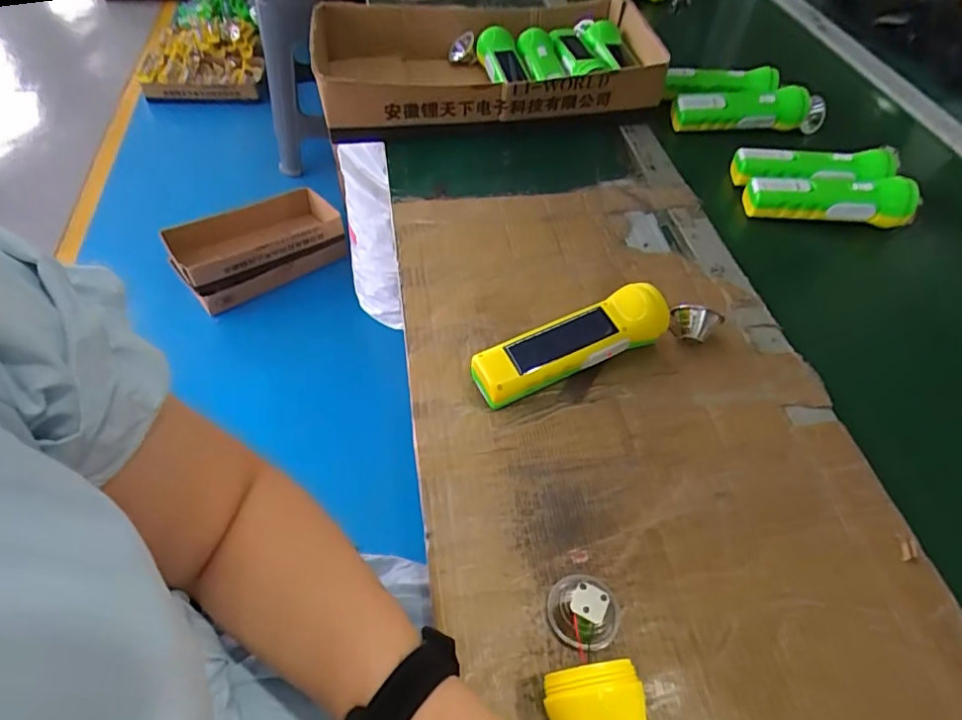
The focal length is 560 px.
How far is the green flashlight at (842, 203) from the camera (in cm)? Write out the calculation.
Opposite edges: (741, 204), (922, 201)
True size ≈ 19.6 cm
Apparent size = √((922 − 741)² + (204 − 201)²) = 181 px
Depth = focal length × true size ÷ apparent size = 560 × 19.6 ÷ 181 = 60.6 cm
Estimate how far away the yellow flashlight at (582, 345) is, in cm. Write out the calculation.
Opposite edges: (477, 388), (666, 301)
True size ≈ 17.0 cm
Apparent size = √((666 − 477)² + (388 − 301)²) = 208 px
Depth = focal length × true size ÷ apparent size = 560 × 17.0 ÷ 208 = 45.8 cm
